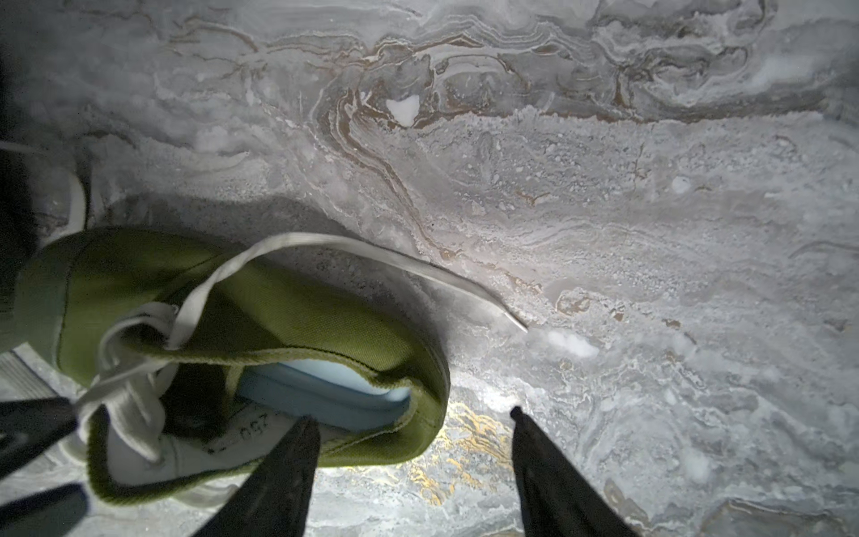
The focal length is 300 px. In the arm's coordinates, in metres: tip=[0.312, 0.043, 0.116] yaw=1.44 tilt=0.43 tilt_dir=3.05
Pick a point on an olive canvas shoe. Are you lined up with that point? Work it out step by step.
Olive canvas shoe: at (278, 316)
Spot straight below the gripper: (420, 358)
Offset right in the picture ≈ -0.075 m
Offset up in the picture ≈ 0.022 m
Picture right, in the arm's axes = (cos(yaw), sin(yaw)) = (cos(1.44), sin(1.44)) = (0.130, 0.991)
Picture up, in the arm's axes = (-sin(yaw), cos(yaw)) = (-0.991, 0.130)
Move = offset right * picture right + offset up * picture up = -0.075 * (0.130, 0.991) + 0.022 * (-0.991, 0.130) = (-0.032, -0.071) m
Target = tip + move = (0.312, 0.043) + (-0.032, -0.071) = (0.280, -0.028) m
Length of the move = sqrt((-0.032)^2 + (-0.071)^2) = 0.078 m
Lined up (within 0.02 m)? 0.078 >= 0.02, so no
